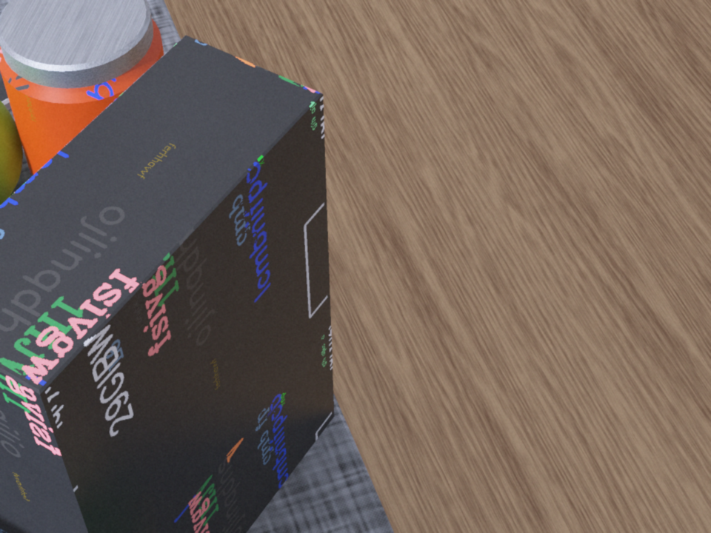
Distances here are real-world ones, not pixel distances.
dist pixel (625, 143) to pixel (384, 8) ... 447 millimetres
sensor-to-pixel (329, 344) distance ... 573 millimetres
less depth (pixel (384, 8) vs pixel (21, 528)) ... pixel (21, 528)
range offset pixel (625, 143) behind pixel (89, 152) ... 1348 millimetres
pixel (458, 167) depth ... 1760 millimetres
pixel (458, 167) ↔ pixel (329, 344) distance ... 1209 millimetres
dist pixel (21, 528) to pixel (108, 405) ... 99 millimetres
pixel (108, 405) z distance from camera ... 416 millimetres
